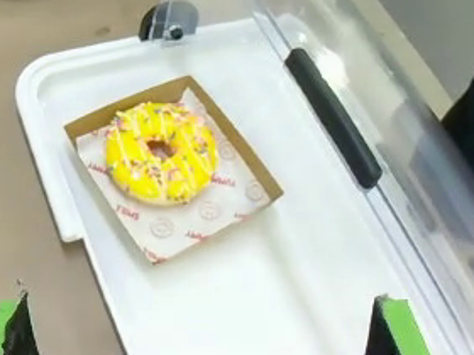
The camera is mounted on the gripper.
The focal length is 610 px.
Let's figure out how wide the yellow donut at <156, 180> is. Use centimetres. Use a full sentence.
The breadth of the yellow donut at <156, 180> is about 9.1 centimetres.

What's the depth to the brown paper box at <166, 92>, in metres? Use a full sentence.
Seen from the camera, the brown paper box at <166, 92> lies at a depth of 0.540 metres.

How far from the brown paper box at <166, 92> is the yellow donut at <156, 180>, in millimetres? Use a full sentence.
The real-world distance between the yellow donut at <156, 180> and the brown paper box at <166, 92> is approximately 91 millimetres.

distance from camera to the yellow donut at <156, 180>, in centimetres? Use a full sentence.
The camera sees the yellow donut at <156, 180> at a depth of 48.7 centimetres.

